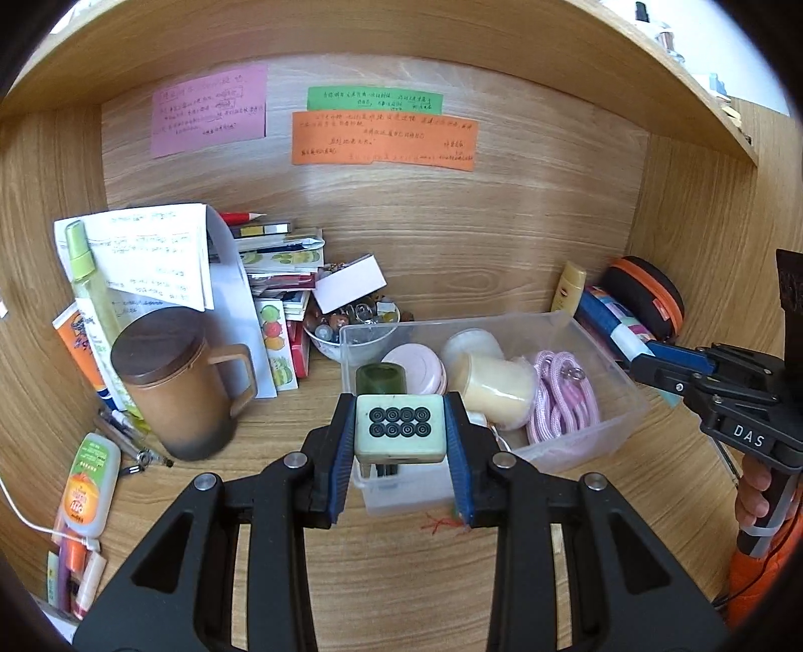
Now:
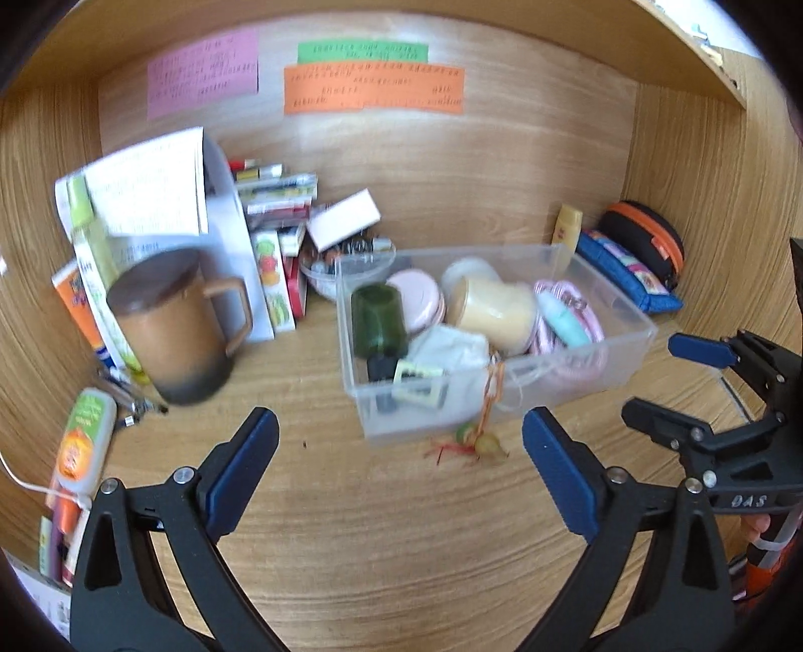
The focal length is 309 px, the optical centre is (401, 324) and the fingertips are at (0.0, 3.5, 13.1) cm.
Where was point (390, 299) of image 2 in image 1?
[394, 375]
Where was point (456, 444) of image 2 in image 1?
[450, 520]
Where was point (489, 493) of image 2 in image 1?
[479, 560]
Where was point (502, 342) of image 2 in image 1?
[500, 418]
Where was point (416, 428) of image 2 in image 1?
[414, 502]
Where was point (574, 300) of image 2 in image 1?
[573, 370]
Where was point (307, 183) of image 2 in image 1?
[313, 246]
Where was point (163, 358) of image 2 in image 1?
[169, 421]
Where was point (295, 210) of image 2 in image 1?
[301, 277]
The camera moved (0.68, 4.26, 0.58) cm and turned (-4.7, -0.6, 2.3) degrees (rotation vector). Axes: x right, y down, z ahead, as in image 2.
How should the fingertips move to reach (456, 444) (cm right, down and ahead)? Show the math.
Match in image 1: (450, 520)
Lens distortion: too large to triangulate
Estimated depth ~ 21.4 cm
Right of the camera ~ 4.0 cm
Down from the camera ~ 8.8 cm
From the fingertips = (right, down, depth) - fingertips = (4.0, 8.8, 21.4) - (0.0, 3.5, 13.1) = (4.0, 5.3, 8.3) cm
If I closed now, would that point be between the fingertips? no
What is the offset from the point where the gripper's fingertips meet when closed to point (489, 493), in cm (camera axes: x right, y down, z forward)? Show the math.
Match in image 1: (479, 560)
Lens distortion: too large to triangulate
Estimated depth ~ 18.2 cm
Right of the camera ~ 5.9 cm
Down from the camera ~ 11.5 cm
From the fingertips = (right, down, depth) - fingertips = (5.9, 11.5, 18.2) - (0.0, 3.5, 13.1) = (5.9, 8.0, 5.1) cm
If I closed now, would that point be between the fingertips? no
